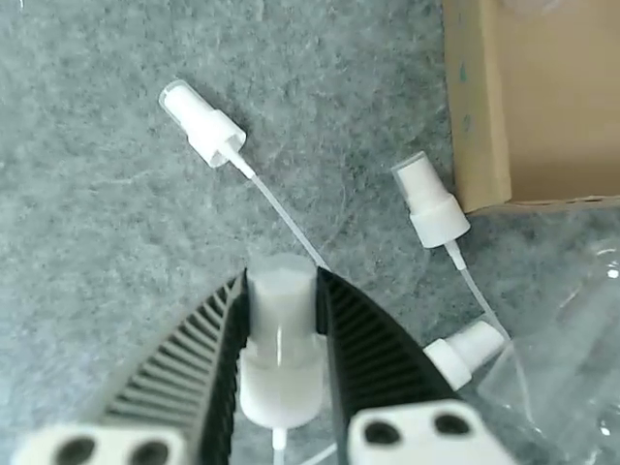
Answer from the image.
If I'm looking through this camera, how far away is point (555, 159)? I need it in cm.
Approximately 23.9 cm.
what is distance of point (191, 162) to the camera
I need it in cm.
24.2 cm, roughly.
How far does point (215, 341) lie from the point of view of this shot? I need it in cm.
That's 10.1 cm.
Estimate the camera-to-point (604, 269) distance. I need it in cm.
Depth: 22.6 cm.
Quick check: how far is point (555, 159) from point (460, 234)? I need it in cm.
About 7.5 cm.
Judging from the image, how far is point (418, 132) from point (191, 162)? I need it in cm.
Roughly 12.6 cm.
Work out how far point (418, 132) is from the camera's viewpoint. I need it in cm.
Estimated at 23.9 cm.
